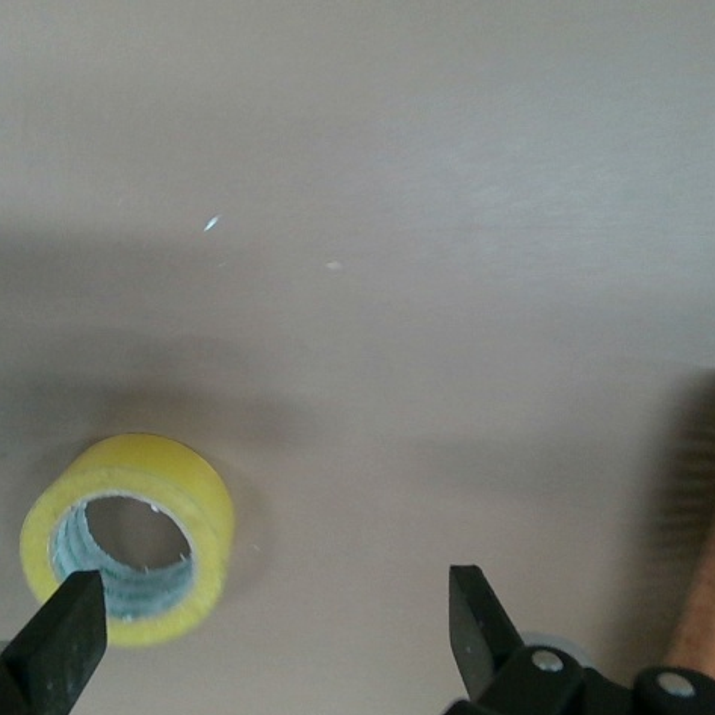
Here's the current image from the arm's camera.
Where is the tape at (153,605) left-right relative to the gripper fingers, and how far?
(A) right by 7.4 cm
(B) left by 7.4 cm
B
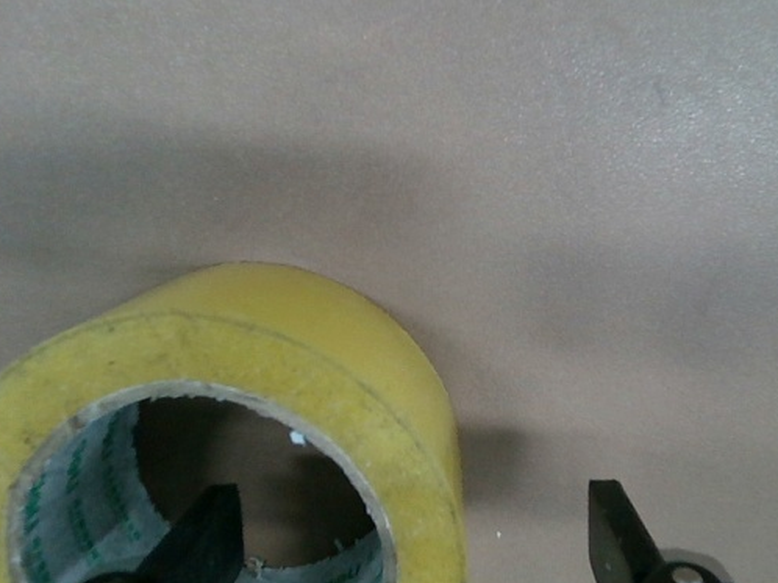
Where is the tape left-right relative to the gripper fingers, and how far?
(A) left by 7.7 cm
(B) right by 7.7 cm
A
